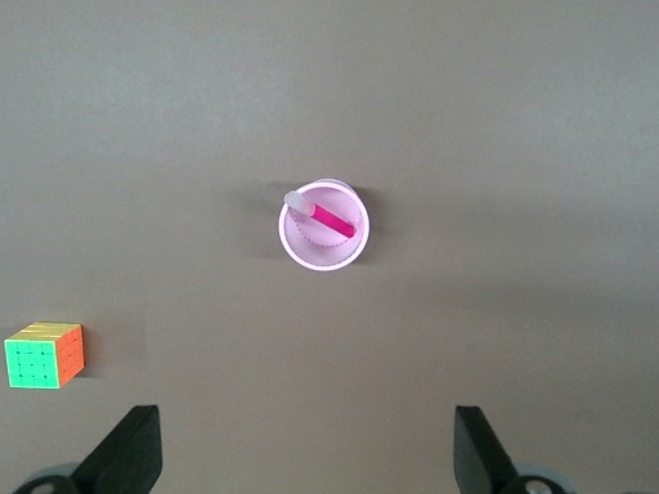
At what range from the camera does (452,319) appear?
614mm

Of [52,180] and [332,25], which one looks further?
[52,180]

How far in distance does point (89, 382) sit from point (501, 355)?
0.530m

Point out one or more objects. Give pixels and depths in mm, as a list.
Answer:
- marker [328,219]: 531 mm

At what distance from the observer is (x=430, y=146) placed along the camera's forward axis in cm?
57.4

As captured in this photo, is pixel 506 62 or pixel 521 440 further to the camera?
pixel 521 440

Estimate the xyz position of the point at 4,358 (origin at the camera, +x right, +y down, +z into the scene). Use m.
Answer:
(-0.420, 0.144, 0.646)

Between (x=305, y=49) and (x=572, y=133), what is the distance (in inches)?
12.53

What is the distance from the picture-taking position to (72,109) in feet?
1.905

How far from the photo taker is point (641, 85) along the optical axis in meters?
0.552

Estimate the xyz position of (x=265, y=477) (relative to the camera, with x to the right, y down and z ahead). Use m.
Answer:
(-0.086, 0.311, 0.668)

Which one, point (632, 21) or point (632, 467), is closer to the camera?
point (632, 21)

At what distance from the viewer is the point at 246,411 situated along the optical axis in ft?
2.129

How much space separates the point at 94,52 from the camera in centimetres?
56.7

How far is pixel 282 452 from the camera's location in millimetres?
659

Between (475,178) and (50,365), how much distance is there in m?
0.540

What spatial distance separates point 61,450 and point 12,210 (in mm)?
326

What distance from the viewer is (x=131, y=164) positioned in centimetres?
59.1
